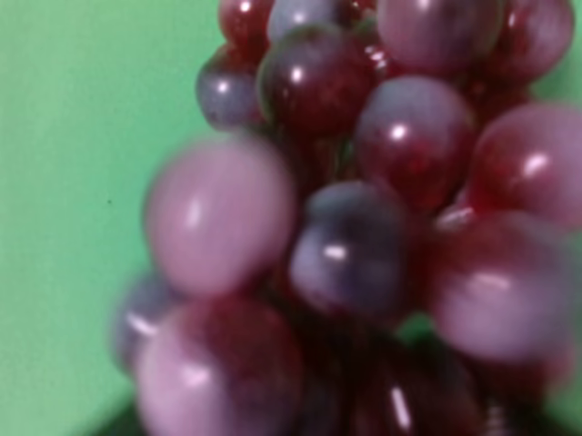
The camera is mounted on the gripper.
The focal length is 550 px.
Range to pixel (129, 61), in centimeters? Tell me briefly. Looks like 17.4 centimetres.
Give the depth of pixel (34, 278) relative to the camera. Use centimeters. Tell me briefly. I'd estimate 19.0 centimetres.
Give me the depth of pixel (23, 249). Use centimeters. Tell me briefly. It's 18.8 centimetres away.
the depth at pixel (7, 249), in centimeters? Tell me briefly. 18.8 centimetres, roughly.
